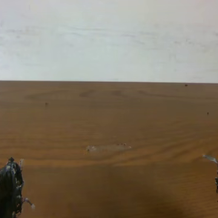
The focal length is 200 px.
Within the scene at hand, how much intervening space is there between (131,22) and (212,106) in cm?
31.8

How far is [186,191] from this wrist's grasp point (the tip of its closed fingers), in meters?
0.240

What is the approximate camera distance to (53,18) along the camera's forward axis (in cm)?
51.5

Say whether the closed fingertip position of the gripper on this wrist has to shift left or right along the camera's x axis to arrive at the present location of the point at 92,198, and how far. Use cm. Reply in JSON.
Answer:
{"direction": "left", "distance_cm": 2.5}

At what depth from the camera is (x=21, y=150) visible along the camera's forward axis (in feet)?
1.131

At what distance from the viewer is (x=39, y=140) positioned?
0.370 metres

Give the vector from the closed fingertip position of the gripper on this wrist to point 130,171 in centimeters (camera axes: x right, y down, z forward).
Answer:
(3.2, 6.6, 22.2)

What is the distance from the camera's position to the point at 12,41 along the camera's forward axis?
0.535m

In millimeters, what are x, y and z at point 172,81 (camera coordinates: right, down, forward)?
(208, -90, 636)

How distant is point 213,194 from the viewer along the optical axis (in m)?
0.284

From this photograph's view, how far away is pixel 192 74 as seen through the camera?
0.631 meters

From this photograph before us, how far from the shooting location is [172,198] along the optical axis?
0.276 m

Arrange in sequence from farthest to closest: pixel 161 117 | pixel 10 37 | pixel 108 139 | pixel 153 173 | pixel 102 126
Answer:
pixel 10 37 > pixel 161 117 > pixel 102 126 > pixel 108 139 > pixel 153 173

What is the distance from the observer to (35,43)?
21.36 inches

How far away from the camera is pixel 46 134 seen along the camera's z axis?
38.8 centimetres

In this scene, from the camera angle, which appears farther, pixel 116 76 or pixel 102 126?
pixel 116 76

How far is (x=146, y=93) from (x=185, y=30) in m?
0.216

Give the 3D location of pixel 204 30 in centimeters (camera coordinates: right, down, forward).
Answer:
(28.0, -23.2, 56.2)

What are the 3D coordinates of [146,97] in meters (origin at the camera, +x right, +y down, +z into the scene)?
(0.104, -0.033, 0.544)

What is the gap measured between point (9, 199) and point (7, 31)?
54.5 cm

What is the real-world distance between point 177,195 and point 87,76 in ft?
1.395

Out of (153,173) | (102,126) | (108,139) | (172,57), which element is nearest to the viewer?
(153,173)

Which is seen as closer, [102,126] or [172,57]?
[102,126]

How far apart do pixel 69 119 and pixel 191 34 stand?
16.89 inches

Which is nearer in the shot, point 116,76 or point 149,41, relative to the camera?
point 149,41

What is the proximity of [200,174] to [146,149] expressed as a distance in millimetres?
97

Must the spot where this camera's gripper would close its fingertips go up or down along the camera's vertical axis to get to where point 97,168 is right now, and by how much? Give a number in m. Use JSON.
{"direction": "down", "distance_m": 0.062}
